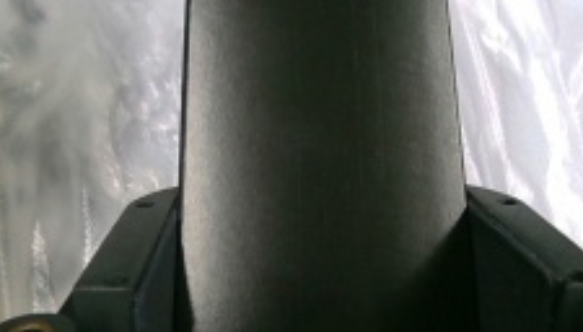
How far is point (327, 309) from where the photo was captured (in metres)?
0.085

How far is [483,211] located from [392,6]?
0.129 feet

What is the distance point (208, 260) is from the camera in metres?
0.087

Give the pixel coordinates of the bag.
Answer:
[50, 45]

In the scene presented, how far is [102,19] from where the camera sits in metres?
0.225

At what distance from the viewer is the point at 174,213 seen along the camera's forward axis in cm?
9.1

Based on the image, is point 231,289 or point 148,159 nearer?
point 231,289

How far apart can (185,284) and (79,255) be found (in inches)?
5.19

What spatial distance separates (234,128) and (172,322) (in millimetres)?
32

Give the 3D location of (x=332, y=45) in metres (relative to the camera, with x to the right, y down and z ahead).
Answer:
(0.007, -0.021, 0.098)

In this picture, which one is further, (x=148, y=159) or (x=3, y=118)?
(x=148, y=159)

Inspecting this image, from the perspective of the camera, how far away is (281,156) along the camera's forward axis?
0.092 m

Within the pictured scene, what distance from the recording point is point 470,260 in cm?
8.9

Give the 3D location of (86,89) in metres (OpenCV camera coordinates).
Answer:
(-0.079, -0.029, 0.217)

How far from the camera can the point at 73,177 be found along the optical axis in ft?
0.683

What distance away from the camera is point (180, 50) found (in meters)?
0.234

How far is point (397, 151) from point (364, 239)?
16mm

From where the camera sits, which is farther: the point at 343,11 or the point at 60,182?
the point at 60,182
